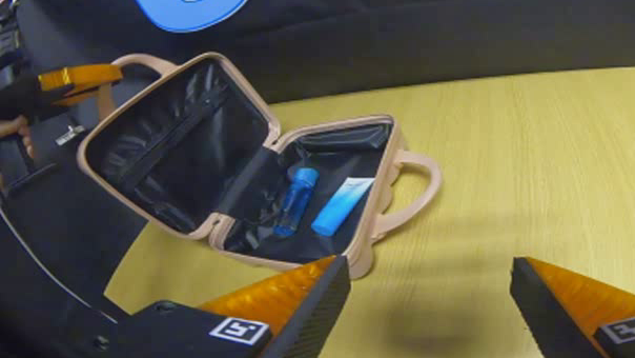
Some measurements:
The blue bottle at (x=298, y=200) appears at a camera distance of 49.1 cm.
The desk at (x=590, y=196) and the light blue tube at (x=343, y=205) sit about 32.2 cm from each other.
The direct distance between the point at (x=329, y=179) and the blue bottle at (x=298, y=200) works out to 6.2 cm.
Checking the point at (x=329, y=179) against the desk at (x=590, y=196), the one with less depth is the desk at (x=590, y=196).
